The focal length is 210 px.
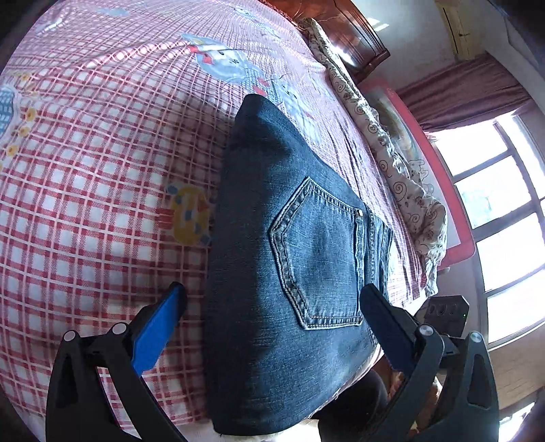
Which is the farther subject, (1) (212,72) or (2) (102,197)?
(1) (212,72)

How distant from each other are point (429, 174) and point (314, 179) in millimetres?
1509

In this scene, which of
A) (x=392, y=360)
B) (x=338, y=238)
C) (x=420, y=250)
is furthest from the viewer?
(x=420, y=250)

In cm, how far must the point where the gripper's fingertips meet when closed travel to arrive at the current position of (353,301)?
8.1

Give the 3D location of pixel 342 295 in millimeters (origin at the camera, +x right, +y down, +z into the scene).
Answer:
(53, 51, 148)

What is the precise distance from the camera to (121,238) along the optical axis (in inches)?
3.40

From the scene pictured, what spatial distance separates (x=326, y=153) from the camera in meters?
0.33

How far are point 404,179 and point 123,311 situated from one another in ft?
2.80

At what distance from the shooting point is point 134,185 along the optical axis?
0.10 m

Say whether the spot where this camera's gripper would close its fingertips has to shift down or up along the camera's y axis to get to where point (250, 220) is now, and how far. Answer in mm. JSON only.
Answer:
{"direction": "up", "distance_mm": 39}

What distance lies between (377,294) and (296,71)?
0.60 m

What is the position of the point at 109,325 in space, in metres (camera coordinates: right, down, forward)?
(-0.076, 0.045, 0.068)

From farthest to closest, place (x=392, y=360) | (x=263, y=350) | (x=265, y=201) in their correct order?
(x=265, y=201) → (x=263, y=350) → (x=392, y=360)

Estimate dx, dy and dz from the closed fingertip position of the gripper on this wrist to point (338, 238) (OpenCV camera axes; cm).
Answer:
(5.3, -2.7, 3.3)

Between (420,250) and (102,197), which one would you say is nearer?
(102,197)

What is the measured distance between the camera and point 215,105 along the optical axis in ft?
0.56

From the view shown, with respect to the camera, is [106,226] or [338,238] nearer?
[106,226]

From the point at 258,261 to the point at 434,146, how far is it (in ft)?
8.11

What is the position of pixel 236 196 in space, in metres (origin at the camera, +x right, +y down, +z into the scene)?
(-0.020, -0.018, 0.113)

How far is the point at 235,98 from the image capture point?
0.20 metres

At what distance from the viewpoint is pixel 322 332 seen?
0.12m

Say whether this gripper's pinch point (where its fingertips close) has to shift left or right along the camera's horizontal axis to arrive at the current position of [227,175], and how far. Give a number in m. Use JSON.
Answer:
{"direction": "left", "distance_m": 0.027}

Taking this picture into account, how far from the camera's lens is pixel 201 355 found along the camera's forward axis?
9.7 centimetres

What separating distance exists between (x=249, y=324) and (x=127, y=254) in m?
0.07

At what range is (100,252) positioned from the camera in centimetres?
7.6

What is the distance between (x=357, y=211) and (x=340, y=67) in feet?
4.14

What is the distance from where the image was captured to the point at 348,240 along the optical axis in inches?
7.06
